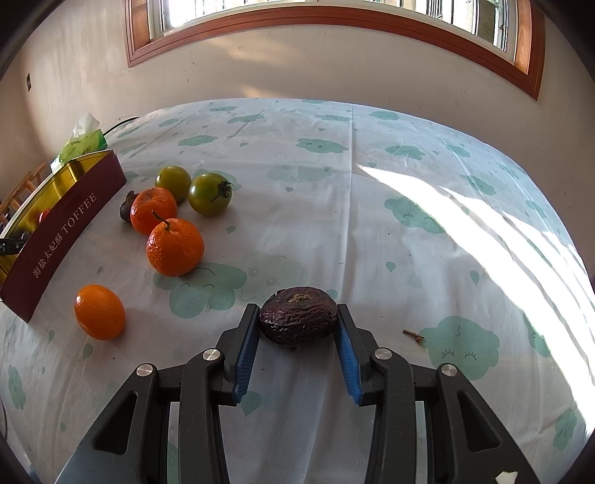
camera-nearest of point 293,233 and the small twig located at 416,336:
small twig located at 416,336
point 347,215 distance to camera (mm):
182
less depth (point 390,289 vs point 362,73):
point 390,289
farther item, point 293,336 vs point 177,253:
point 177,253
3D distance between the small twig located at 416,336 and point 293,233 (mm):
111
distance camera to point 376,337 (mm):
119
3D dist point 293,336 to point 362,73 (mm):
700
